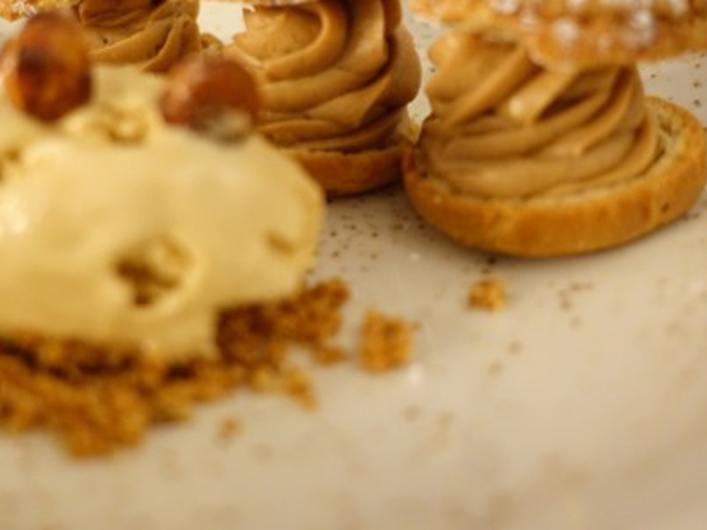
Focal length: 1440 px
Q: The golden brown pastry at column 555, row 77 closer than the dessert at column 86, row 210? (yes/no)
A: No.
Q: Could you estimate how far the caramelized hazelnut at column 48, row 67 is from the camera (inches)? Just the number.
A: 7.9
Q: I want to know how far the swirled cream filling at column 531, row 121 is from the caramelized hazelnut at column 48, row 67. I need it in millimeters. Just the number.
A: 80
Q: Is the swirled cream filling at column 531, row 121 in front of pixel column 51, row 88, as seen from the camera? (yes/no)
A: No.
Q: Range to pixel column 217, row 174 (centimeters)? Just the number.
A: 19.8
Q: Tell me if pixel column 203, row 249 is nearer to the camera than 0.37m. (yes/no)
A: Yes.
